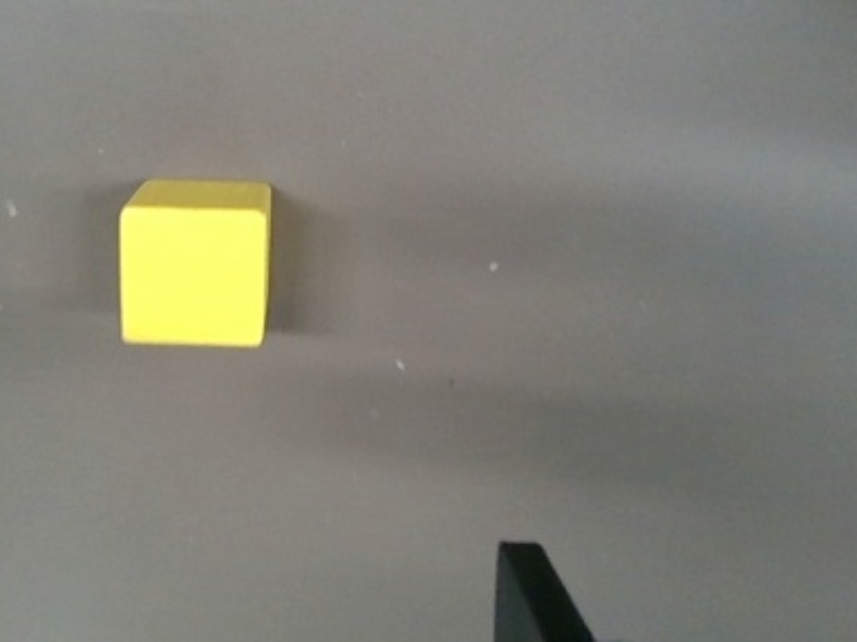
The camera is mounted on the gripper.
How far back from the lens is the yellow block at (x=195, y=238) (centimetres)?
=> Maybe 29.4 cm.
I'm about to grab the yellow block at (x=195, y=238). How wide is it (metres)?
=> Something like 0.050 m.
